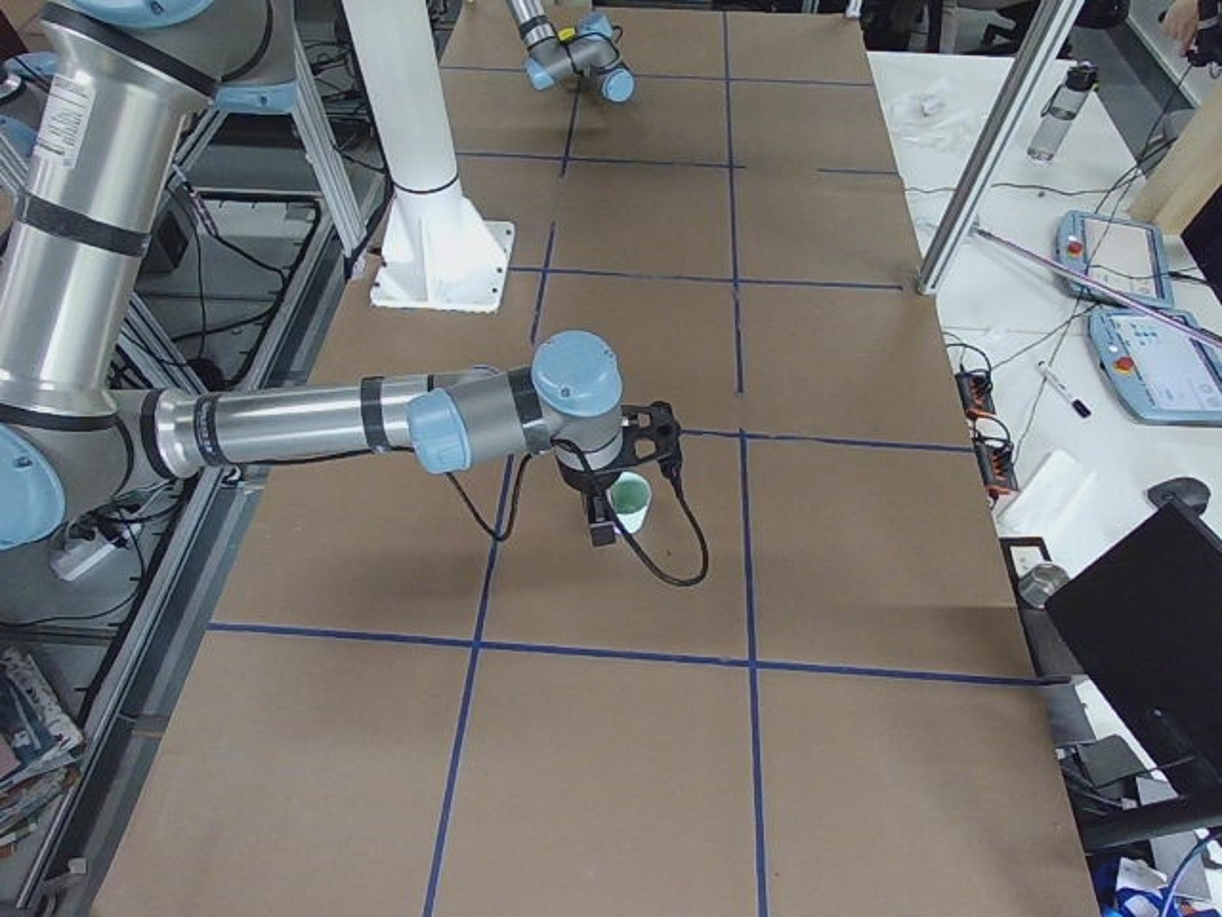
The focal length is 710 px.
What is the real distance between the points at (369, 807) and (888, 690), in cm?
71.3
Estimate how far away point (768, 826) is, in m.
0.890
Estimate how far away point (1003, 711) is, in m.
0.968
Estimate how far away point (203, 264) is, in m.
2.618
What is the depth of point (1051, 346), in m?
1.504
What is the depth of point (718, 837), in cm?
88.3
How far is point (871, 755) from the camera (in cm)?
93.6
